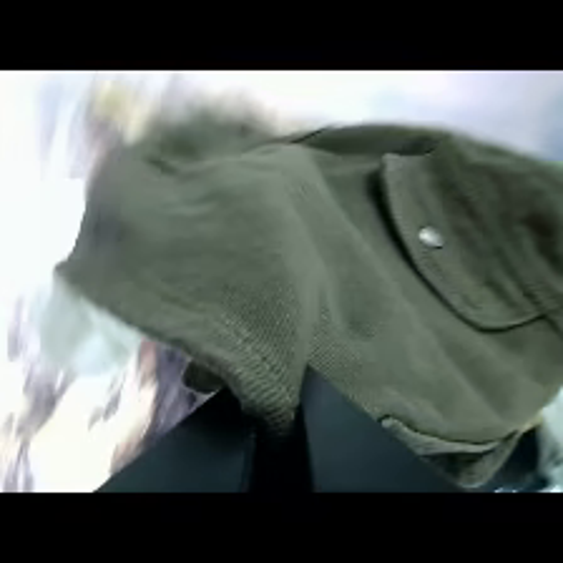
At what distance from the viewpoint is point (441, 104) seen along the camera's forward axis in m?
0.634

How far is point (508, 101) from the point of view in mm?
665

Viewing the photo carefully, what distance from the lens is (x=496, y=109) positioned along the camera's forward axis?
0.659 meters
